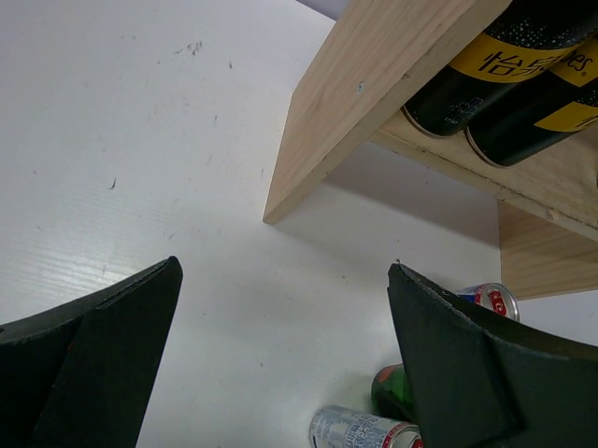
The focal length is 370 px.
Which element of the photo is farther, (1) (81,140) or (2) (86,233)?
(1) (81,140)

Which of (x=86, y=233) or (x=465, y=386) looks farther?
(x=86, y=233)

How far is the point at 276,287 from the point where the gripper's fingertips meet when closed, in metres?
0.268

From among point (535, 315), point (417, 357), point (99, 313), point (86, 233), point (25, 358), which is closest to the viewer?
point (25, 358)

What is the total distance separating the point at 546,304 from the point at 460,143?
44.7 centimetres

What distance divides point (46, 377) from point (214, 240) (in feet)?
1.090

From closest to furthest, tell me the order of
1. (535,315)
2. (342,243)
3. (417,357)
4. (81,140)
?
1. (417,357)
2. (81,140)
3. (342,243)
4. (535,315)

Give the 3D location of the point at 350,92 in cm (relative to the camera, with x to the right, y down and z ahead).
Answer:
(4.1, -10.2, 27.8)

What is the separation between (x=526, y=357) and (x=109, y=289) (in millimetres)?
106

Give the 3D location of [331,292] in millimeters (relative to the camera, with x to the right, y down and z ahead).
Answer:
(40, 79, 436)

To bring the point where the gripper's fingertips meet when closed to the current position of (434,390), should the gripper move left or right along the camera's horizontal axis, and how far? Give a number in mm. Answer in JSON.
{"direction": "right", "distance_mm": 43}

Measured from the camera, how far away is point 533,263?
51.5 centimetres

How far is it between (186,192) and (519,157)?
0.319m

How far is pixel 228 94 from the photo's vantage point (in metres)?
0.463

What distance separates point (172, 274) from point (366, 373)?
34.5 cm

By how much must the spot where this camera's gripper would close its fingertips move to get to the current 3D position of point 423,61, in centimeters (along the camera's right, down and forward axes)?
(7.3, -10.5, 4.3)

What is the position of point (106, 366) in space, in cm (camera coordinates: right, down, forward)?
(-4.9, 3.6, 9.3)

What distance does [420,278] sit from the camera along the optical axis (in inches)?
4.83

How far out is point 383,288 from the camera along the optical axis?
467 millimetres

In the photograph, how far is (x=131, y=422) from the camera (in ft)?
0.352

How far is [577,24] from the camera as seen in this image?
0.566 ft

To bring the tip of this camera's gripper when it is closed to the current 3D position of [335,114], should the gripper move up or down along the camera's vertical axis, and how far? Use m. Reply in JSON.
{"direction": "up", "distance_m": 0.109}

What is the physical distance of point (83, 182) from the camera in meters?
0.365

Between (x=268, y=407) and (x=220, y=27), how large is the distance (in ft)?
1.556

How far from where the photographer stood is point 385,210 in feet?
1.656

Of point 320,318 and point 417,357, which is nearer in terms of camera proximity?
point 417,357

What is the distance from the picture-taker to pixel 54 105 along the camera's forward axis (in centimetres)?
37.6
